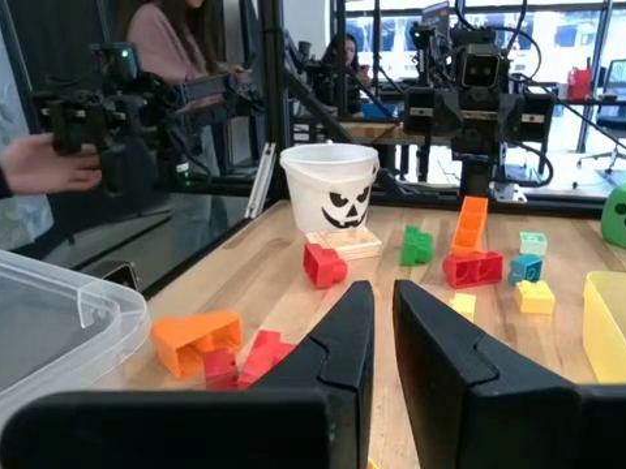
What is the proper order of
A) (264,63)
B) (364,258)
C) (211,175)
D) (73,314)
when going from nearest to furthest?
(73,314)
(364,258)
(264,63)
(211,175)

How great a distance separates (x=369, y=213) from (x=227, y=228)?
0.786 ft

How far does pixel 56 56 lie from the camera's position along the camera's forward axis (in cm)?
258.8

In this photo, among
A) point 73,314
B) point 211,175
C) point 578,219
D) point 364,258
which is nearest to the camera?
point 73,314

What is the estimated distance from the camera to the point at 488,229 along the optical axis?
63.9cm

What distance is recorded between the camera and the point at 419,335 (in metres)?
0.079

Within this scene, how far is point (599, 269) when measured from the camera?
50.2 cm

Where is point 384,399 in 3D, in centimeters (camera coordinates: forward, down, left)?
(32.5, 12.7, -5.5)

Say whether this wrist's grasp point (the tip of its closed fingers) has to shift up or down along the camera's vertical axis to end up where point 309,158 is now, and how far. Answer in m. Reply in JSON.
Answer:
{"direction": "up", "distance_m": 0.143}

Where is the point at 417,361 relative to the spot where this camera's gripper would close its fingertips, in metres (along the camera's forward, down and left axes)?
(-0.027, 0.007, 0.000)

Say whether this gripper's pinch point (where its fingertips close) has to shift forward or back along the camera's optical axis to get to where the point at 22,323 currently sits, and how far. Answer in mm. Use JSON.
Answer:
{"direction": "forward", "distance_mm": 117}

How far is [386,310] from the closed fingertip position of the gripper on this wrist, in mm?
345

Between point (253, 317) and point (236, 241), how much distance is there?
21.1cm

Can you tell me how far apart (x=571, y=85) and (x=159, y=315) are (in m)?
4.707

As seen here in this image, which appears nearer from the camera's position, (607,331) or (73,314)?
(73,314)

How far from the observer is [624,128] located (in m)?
4.107

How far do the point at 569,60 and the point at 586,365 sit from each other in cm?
501.6

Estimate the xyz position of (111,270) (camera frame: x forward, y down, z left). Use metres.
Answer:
(0.436, 0.035, 0.197)

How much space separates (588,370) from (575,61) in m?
5.031

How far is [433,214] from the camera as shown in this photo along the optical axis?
0.716m

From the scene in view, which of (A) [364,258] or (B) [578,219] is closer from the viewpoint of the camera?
(A) [364,258]

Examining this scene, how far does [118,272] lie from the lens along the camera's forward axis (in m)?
0.441

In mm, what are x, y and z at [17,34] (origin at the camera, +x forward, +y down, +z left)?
(2424, -1083, 1589)

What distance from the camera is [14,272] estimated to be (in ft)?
0.720

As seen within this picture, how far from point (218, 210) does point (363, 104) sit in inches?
64.44

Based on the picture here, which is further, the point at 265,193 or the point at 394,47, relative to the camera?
the point at 394,47

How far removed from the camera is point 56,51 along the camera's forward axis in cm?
258.4
